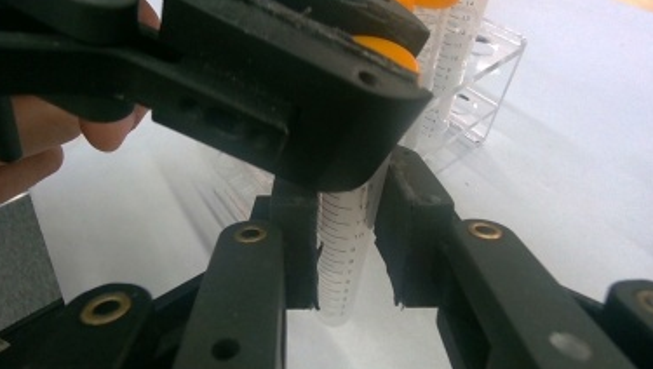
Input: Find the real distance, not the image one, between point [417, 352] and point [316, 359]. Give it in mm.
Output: Straight line: 44 mm.
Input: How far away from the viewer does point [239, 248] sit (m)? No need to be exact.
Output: It's roughly 0.07 m from the lens.
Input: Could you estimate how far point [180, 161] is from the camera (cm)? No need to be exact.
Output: Its depth is about 24 cm.
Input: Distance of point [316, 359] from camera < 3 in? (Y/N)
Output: N
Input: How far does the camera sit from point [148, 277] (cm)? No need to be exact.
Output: 19 cm, roughly.
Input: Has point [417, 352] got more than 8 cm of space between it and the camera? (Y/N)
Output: Y
